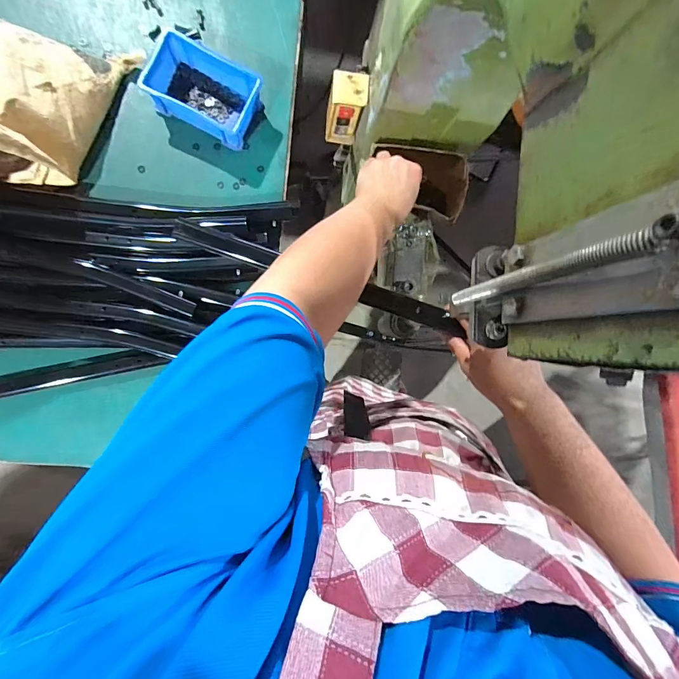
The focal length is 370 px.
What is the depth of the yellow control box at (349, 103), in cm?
56.4
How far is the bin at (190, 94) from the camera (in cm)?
54.6
